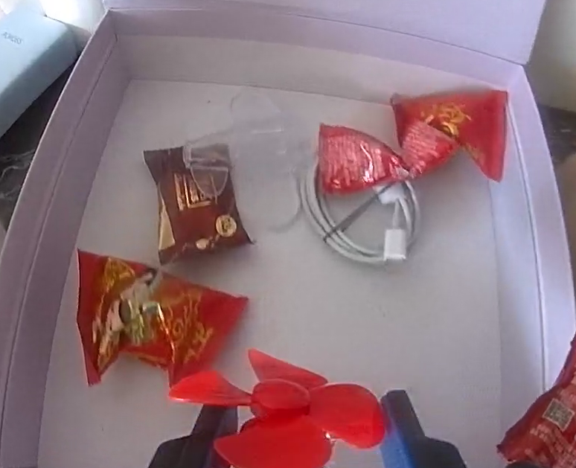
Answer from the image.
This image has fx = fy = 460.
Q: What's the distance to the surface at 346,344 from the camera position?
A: Approximately 0.192 m.
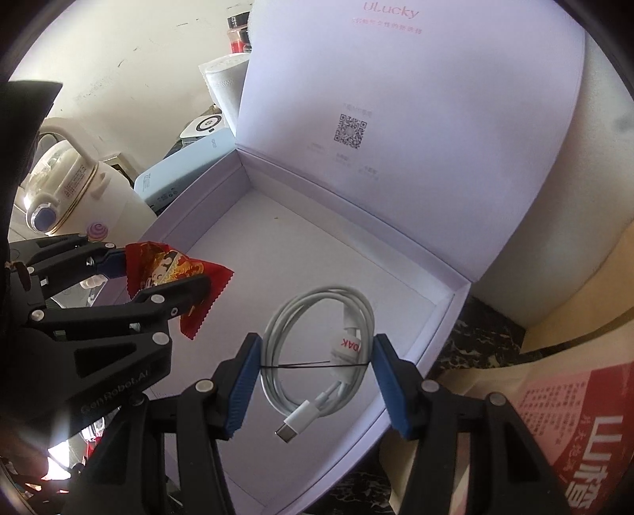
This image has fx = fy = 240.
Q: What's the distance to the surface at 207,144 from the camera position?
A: Approximately 0.245 m.
